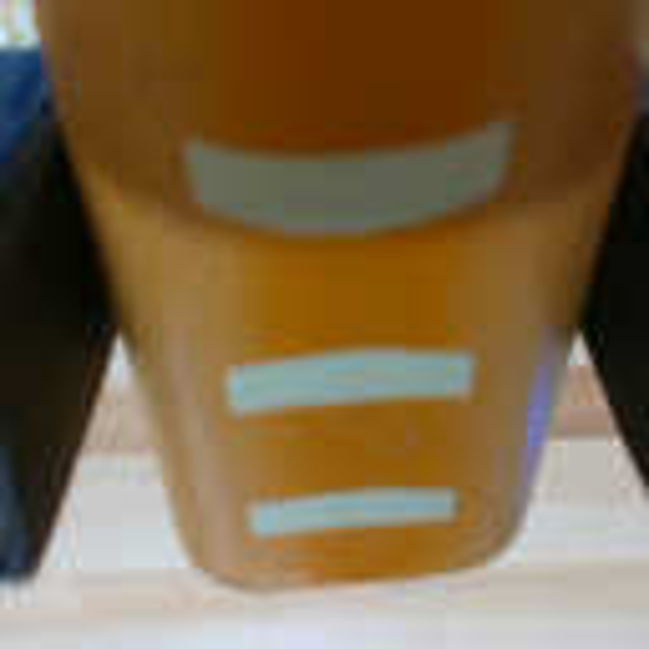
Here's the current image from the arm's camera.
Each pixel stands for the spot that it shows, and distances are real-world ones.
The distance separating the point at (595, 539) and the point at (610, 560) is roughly 16 mm.
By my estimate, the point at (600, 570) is 328 mm from the camera.
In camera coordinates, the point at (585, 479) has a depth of 294 mm.
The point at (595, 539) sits 316 mm from the camera.
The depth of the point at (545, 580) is 336 mm.
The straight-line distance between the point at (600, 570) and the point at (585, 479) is 58 mm.
